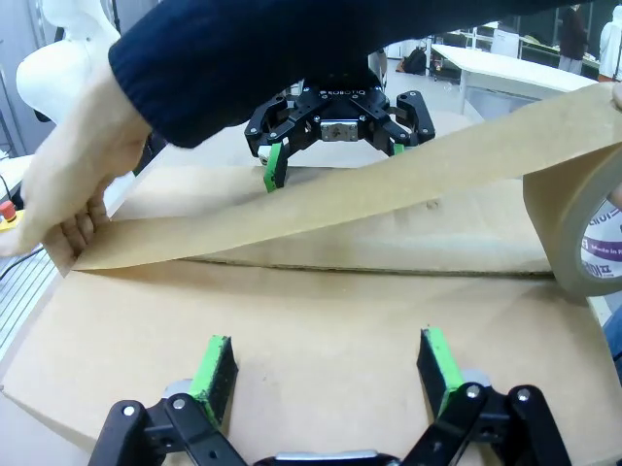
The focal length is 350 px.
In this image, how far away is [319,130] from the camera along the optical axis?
0.941 feet

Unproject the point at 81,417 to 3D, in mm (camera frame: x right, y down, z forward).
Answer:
(-108, 83, 125)

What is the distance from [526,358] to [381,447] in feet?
0.26

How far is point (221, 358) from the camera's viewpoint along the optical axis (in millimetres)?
124

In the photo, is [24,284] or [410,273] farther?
[24,284]

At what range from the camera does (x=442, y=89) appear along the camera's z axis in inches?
138.80

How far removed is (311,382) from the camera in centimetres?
13.7

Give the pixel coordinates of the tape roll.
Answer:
(583, 228)

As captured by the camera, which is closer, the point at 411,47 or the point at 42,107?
the point at 42,107

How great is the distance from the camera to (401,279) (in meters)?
0.20

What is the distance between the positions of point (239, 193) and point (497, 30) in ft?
15.26

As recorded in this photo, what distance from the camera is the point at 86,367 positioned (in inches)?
5.45

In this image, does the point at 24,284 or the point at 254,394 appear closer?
the point at 254,394

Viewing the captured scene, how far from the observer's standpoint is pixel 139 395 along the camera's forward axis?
13.2 centimetres

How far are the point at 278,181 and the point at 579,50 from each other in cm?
595.3

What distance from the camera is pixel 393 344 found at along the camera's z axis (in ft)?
0.49

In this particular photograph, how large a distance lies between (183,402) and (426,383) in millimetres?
91

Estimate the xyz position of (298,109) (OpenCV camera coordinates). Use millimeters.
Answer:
(-11, -112, 282)
